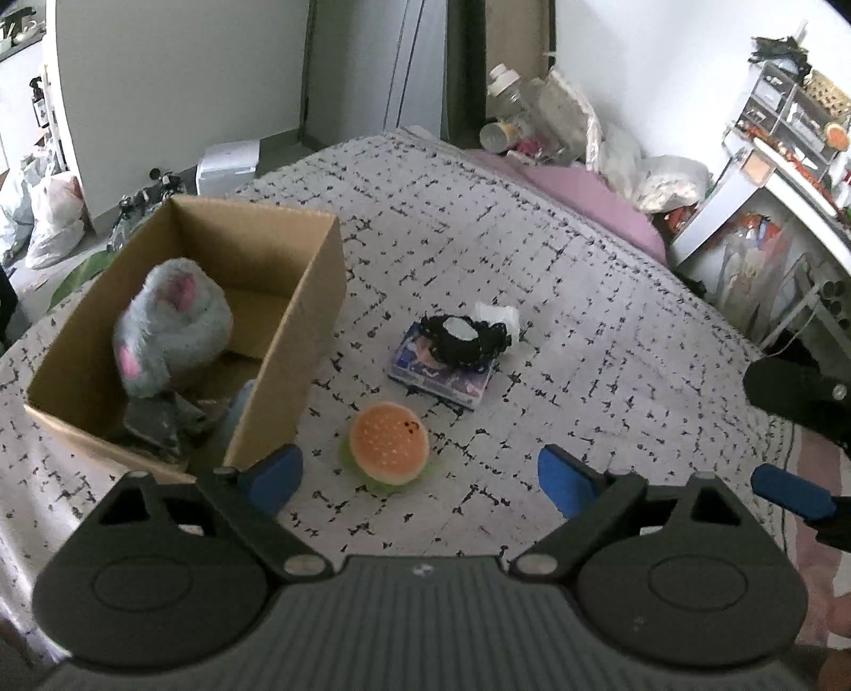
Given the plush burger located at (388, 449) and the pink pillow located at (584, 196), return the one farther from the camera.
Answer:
the pink pillow
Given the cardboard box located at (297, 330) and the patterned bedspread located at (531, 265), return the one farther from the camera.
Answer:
the patterned bedspread
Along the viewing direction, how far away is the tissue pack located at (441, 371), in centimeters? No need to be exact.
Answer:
Approximately 28cm.
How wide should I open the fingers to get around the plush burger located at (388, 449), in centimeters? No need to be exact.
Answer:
The plush burger located at (388, 449): about 5cm.
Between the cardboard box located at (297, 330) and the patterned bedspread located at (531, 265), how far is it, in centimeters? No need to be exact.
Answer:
I get 27cm.
